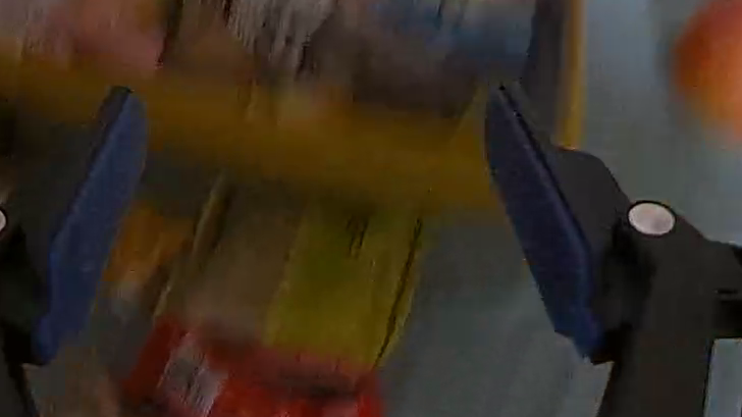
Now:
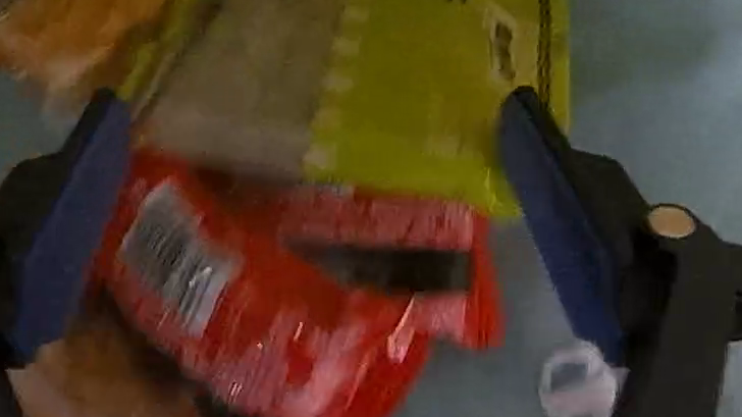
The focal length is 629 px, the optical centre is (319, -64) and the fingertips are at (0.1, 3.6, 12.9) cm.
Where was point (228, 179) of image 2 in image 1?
[220, 337]
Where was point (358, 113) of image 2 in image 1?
[294, 309]
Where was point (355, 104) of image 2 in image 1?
[292, 304]
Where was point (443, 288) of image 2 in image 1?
[343, 397]
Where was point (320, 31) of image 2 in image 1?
[276, 260]
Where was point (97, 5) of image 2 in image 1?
[146, 241]
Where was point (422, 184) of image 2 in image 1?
[327, 349]
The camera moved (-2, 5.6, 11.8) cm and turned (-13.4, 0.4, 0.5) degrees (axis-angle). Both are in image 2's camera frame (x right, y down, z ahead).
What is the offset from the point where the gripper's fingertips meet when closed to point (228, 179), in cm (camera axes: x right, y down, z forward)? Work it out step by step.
Match in image 1: (220, 337)
Lens distortion: too large to triangulate
Depth ≈ 13.3 cm
Right of the camera ≈ -2.0 cm
Down from the camera ≈ 5.5 cm
Offset = (right, down, depth) - fingertips = (-2.0, 5.5, 13.3) - (0.1, 3.6, 12.9) = (-2.1, 1.9, 0.4) cm
Between the fingers? no
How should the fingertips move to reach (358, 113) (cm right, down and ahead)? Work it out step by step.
Match in image 1: (294, 309)
Lens distortion: too large to triangulate
Depth ≈ 12.8 cm
Right of the camera = (x - centre x) * depth / focal length = (358 - 319) * 12.8 / 629 = 0.8 cm
Down from the camera = (y - centre y) * depth / focal length = (113 - (-64)) * 12.8 / 629 = 3.6 cm
Offset = (right, down, depth) - fingertips = (0.8, 3.6, 12.8) - (0.1, 3.6, 12.9) = (0.7, 0.0, -0.1) cm
Between the fingers? yes
